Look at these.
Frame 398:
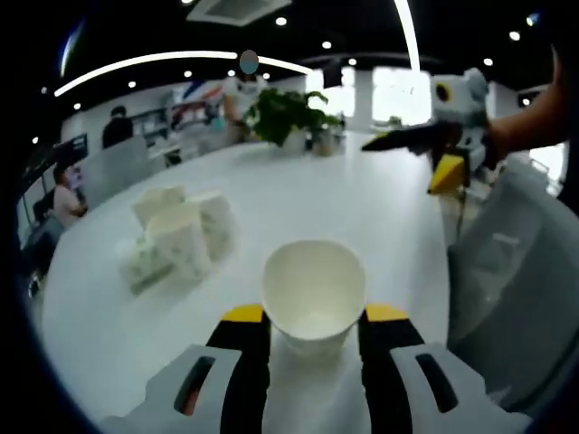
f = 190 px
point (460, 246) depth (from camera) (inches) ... 8.8
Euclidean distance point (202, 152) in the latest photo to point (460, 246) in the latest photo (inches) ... 113.6
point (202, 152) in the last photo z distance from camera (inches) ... 90.8
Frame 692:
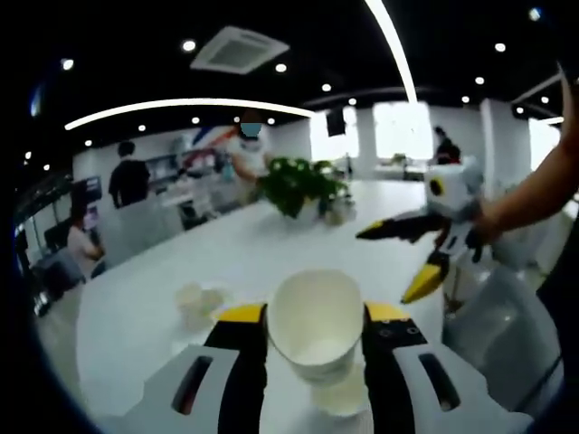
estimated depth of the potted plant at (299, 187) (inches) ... 29.7
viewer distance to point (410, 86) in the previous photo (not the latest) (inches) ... 141.8
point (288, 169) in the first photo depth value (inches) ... 23.8
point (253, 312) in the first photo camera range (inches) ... 3.7
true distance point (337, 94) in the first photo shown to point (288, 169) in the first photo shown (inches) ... 214.4
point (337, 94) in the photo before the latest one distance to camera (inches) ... 183.5
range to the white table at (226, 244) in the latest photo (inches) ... 30.1
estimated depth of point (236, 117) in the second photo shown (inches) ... 200.0
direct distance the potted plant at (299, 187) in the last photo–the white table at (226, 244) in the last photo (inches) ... 15.3
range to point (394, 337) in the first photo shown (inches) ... 2.5
